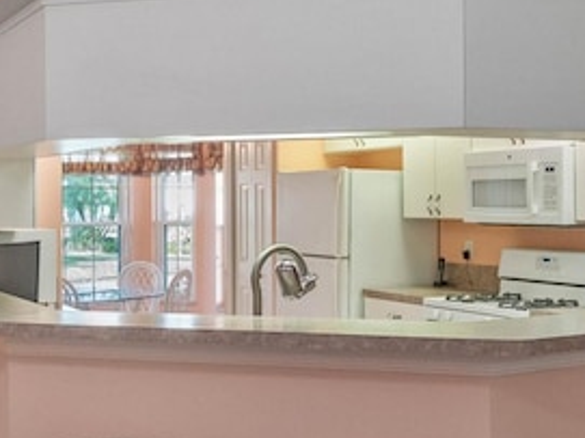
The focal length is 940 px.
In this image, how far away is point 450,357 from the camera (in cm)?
229

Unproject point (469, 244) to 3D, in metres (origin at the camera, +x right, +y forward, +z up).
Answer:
(1.00, 5.37, -0.15)

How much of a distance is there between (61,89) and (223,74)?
0.50 metres

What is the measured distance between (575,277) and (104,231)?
17.5ft

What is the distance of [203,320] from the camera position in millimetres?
2561

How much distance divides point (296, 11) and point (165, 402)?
1146 mm

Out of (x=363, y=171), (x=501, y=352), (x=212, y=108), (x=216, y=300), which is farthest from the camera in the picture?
(x=216, y=300)

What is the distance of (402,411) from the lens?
2407 mm

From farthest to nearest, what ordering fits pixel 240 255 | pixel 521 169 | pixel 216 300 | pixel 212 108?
pixel 216 300
pixel 240 255
pixel 521 169
pixel 212 108

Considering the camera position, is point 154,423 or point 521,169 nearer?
point 154,423

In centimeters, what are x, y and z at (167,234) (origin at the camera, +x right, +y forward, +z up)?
(-122, 906, -15)

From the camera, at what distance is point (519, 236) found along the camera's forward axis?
503 cm

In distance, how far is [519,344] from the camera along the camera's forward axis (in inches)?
88.7

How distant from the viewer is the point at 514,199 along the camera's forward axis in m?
4.57

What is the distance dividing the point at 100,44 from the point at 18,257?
1372mm

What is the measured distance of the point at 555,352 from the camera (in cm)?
235

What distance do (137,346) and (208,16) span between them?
0.97m

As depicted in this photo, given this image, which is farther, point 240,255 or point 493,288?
point 240,255

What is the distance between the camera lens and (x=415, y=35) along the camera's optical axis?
8.40ft

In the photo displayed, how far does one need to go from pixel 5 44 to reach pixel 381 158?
299cm

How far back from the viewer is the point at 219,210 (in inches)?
351

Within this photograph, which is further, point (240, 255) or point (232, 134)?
point (240, 255)

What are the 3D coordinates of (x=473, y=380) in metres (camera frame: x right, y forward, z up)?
(0.45, 2.35, -0.40)
